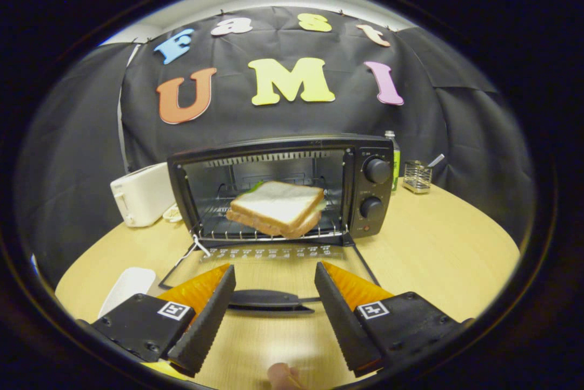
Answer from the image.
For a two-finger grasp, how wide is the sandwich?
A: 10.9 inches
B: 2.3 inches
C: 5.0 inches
C
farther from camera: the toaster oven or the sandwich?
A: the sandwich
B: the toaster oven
B
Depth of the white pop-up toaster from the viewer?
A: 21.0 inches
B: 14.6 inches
B
